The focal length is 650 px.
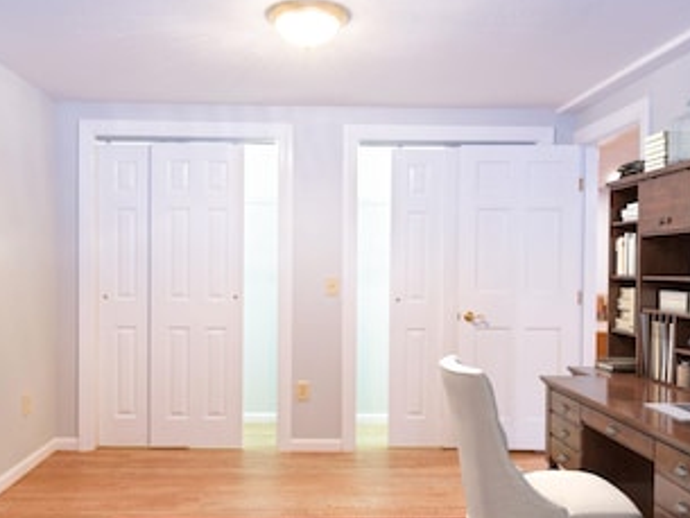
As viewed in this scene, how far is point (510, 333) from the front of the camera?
189 inches

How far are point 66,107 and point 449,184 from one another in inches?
112

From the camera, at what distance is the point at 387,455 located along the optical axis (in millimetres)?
4672

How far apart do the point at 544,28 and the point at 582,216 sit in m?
1.90

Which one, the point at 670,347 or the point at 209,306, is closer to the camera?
the point at 670,347

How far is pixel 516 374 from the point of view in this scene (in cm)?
478

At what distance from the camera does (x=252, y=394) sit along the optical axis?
5.73 metres

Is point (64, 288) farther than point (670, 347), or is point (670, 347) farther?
point (64, 288)

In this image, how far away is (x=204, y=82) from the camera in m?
4.17

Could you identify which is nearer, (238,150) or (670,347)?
(670,347)

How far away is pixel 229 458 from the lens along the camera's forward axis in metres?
4.57

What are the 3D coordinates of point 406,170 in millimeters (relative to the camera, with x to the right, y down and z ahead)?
(442, -647, 4893)

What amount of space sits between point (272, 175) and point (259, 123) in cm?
102

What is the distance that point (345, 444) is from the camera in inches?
187

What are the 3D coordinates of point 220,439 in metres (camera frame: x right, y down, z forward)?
(-0.93, 1.35, 4.79)

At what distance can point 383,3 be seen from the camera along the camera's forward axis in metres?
2.96

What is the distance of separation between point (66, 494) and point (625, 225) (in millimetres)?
3553

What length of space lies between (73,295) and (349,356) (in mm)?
2064

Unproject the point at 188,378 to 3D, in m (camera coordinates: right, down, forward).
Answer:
(-1.17, 0.90, 4.80)

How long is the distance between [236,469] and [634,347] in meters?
2.58

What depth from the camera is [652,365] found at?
129 inches
